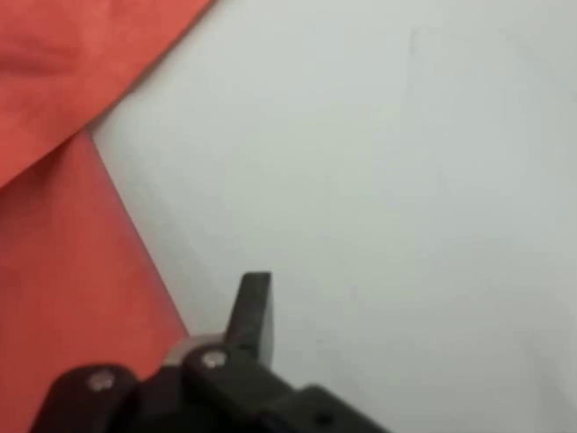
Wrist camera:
Measured from the camera, the point at (95,267) is 12.3 in away.
The distance from the camera to the point at (242,53) is 11.4 in.
Going straight from the point at (546,167) to the point at (393,269) covers 3.4 in.
The distance between the lens and the point at (546,167) is 11.4 in.
The 3D distance between the point at (475,210) and the point at (242,53) comes to 5.1 in.
From where the picture was taken, the point at (475,210) is about 11.7 in away.
The depth of the point at (354,32) is 11.0 in.
The distance between the lens and the point at (393,269) is 12.2 in.
